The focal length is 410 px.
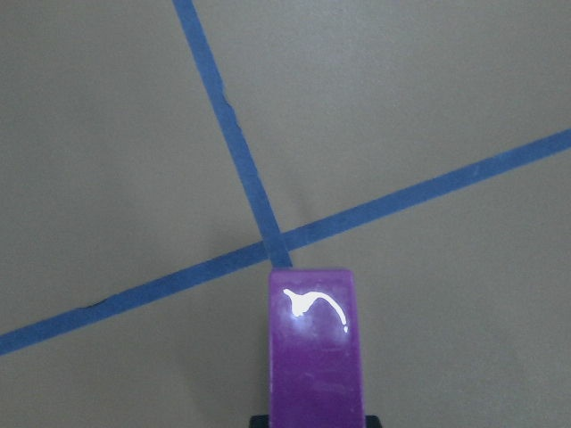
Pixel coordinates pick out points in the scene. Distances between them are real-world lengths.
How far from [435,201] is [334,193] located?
0.170ft

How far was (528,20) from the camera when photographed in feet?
0.729

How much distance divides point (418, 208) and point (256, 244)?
8.5 cm

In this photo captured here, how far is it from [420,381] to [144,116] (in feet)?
0.638

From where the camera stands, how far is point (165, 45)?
0.224 metres

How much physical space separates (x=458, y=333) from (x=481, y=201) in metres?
0.068

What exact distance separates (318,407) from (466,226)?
120 millimetres

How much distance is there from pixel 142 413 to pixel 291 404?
3.86 inches

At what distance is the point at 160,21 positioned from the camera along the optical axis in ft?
0.742

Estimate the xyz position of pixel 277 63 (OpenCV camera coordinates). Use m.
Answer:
(-0.005, -0.082, 0.222)

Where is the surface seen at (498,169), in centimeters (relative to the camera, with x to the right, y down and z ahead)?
(10.9, -2.4, 21.3)

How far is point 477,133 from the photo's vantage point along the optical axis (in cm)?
21.6

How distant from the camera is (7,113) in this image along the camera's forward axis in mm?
222

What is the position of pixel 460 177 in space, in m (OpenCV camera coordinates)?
(0.090, -0.020, 0.213)

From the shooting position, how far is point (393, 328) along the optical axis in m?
0.205

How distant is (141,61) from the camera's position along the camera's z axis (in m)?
0.224

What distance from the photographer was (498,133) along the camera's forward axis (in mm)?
215

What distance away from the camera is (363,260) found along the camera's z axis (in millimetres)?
209
